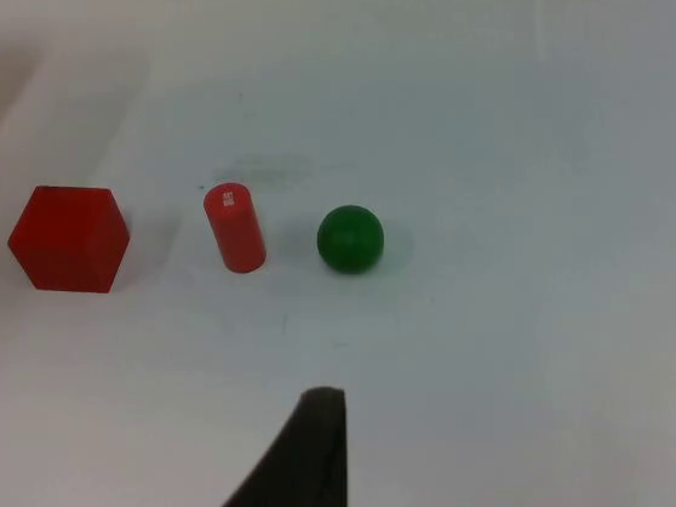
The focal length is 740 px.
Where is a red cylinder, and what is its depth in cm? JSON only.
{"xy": [235, 227], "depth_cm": 45.2}
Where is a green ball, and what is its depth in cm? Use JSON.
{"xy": [350, 238], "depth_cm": 45.9}
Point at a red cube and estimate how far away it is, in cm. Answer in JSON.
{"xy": [69, 238], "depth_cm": 44.8}
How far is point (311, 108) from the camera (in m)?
0.59
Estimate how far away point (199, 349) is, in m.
0.45
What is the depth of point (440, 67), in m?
0.62
